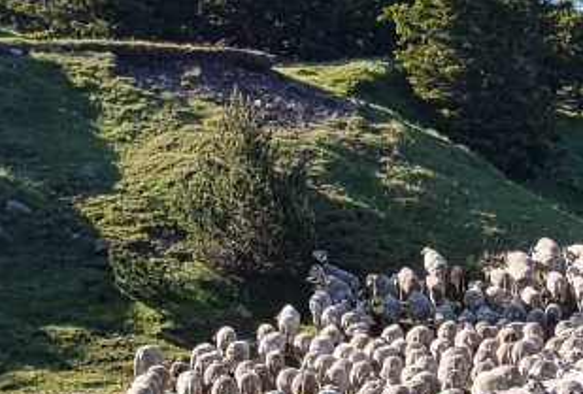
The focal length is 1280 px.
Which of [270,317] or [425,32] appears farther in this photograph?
[425,32]

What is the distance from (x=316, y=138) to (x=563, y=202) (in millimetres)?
16638

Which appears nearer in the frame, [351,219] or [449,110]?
[351,219]

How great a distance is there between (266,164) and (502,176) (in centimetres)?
1809

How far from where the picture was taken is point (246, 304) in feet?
140

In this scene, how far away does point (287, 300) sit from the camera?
4313cm

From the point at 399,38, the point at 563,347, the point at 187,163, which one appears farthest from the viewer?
the point at 399,38

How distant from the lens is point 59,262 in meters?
45.0

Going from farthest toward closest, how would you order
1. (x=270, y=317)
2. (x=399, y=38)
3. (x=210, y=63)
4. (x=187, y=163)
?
(x=399, y=38), (x=210, y=63), (x=187, y=163), (x=270, y=317)

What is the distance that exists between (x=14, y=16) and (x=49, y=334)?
44.0m

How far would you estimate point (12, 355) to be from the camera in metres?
38.3

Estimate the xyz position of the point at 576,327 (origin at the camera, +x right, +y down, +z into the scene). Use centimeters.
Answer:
(775, 354, 3425)

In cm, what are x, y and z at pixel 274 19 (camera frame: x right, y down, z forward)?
(-97, -1060, 7758)

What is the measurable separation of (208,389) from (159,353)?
3.90m

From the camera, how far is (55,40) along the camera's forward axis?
2533 inches

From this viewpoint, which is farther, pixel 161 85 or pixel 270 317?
pixel 161 85

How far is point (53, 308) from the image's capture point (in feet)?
137

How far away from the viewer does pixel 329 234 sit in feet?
154

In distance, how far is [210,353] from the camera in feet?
111

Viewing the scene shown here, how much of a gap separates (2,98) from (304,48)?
24462mm

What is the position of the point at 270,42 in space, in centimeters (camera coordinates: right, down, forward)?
(-122, -939, 7875)

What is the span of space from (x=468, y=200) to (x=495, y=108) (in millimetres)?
16086

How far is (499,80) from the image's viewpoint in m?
65.8
